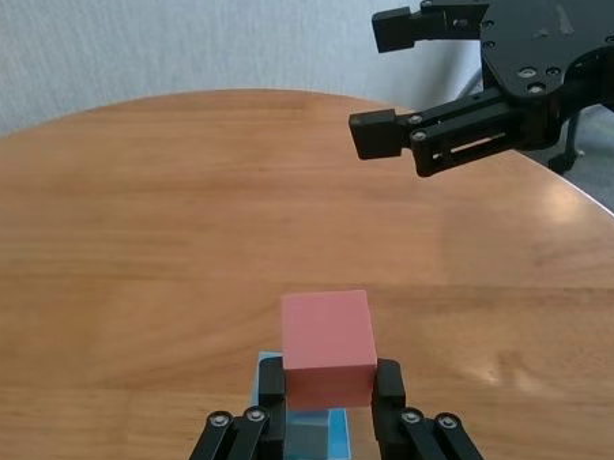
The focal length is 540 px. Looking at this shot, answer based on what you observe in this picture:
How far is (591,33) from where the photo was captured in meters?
0.197

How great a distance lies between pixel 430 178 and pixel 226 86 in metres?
0.417

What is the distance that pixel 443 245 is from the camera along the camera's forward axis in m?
0.340

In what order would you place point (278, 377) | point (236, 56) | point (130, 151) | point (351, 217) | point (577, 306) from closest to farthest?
1. point (278, 377)
2. point (577, 306)
3. point (351, 217)
4. point (130, 151)
5. point (236, 56)

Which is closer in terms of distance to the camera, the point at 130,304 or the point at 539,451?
the point at 539,451

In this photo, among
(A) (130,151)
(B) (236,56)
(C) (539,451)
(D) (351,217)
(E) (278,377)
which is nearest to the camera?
(E) (278,377)

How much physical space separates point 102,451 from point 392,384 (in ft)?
0.519

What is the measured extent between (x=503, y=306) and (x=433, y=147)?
0.145 m

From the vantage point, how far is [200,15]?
24.91 inches

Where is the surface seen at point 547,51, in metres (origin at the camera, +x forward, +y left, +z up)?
(0.198, -0.088, 0.066)

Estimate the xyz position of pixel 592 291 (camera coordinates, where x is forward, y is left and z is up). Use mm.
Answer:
(310, -165, -36)

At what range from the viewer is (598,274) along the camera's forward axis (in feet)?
1.048

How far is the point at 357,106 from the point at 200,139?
13.7 cm

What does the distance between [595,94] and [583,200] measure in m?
0.183

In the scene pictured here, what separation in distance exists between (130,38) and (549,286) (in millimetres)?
467

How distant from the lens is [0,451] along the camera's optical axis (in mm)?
248

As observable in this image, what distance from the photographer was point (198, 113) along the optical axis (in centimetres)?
46.2

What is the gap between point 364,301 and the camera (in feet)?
0.618

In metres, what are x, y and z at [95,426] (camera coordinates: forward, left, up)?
(0.256, 0.103, -0.096)

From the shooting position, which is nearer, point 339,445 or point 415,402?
point 339,445

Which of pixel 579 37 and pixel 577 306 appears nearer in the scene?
pixel 579 37

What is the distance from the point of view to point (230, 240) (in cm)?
34.9

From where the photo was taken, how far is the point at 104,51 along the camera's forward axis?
531 millimetres
